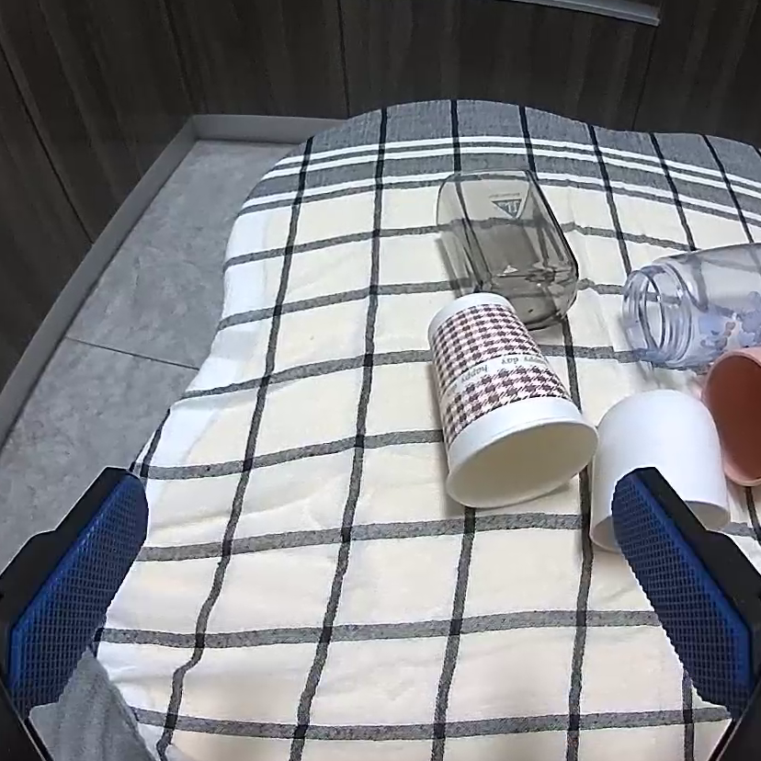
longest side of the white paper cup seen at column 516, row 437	104 millimetres.
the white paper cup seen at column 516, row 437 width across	58 millimetres.
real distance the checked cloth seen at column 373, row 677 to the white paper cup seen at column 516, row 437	128 millimetres.
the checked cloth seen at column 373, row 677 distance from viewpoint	217 millimetres.
